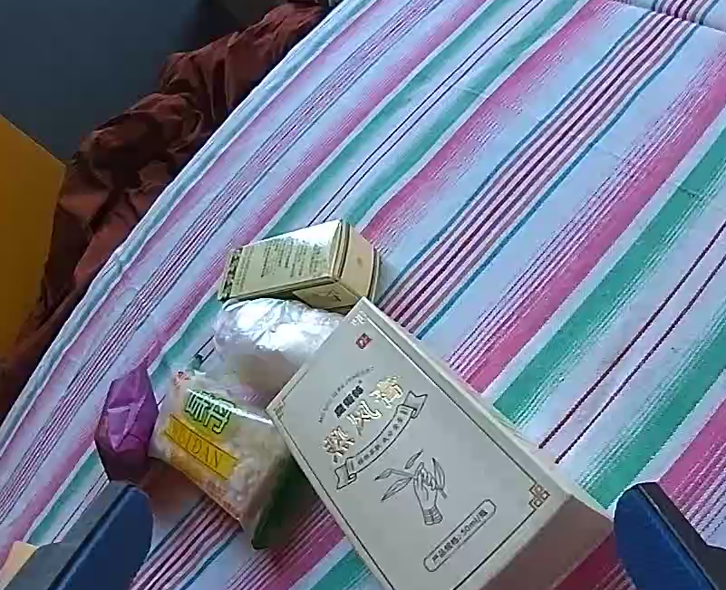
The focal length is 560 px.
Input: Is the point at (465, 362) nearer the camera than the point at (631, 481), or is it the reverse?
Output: point at (631, 481)
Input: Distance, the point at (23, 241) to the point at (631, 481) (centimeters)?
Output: 96.0
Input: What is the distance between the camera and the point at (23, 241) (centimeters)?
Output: 82.8
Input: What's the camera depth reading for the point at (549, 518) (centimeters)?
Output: 11.3
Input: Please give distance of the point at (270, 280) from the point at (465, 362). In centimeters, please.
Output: 9.5
